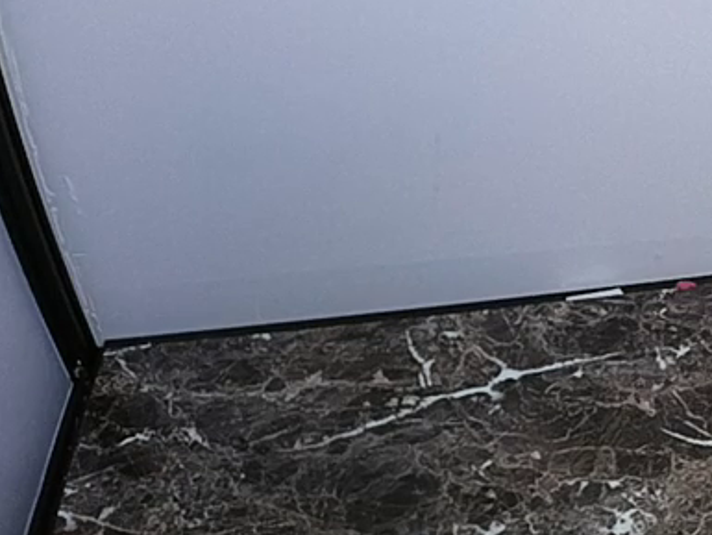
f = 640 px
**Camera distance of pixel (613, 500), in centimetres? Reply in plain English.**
The depth of pixel (613, 500) is 38.8 cm.

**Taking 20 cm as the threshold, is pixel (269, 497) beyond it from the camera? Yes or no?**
Yes.

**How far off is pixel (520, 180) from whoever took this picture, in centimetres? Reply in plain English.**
Pixel (520, 180) lies at roughly 53.5 cm from the camera.

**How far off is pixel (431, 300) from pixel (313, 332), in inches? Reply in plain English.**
From pixel (313, 332) to pixel (431, 300) it is 4.6 in.

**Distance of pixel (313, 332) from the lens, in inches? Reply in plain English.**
Pixel (313, 332) has a depth from the camera of 22.1 in.

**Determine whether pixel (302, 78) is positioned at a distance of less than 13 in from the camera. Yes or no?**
No.

